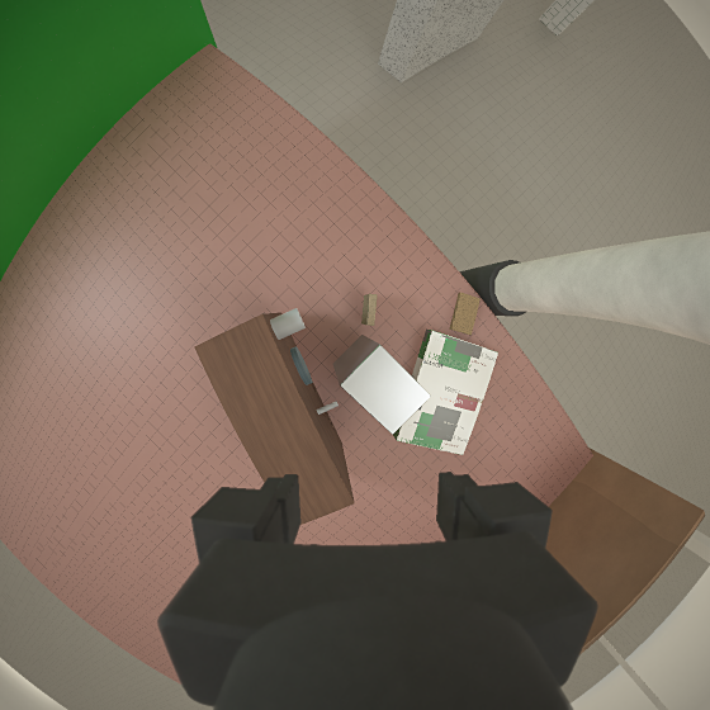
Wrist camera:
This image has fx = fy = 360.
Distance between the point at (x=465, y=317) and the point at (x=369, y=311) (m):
0.163
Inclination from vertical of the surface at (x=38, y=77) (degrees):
0
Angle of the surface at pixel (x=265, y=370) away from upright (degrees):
90
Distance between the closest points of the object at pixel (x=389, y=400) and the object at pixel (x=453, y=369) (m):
0.019
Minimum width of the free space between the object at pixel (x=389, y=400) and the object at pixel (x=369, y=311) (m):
0.015
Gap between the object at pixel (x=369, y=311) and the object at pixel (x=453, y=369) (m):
0.086
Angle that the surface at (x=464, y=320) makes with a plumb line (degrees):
90
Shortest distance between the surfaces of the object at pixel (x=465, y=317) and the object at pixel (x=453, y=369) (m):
0.011
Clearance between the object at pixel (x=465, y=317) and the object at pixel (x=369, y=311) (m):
0.125
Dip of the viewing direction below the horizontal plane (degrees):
81
